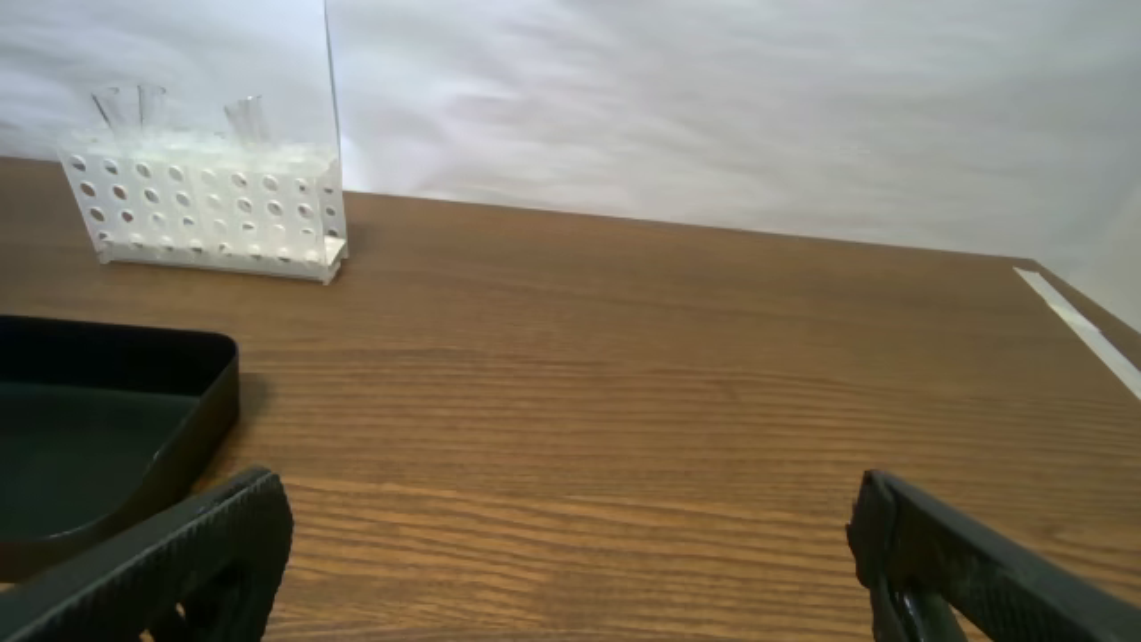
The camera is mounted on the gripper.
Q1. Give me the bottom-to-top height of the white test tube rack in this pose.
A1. 9.2 cm.

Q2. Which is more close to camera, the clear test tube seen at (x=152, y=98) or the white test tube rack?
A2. The white test tube rack.

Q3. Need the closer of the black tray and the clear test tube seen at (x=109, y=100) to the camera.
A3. The black tray.

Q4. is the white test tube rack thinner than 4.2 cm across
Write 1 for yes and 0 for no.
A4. 0

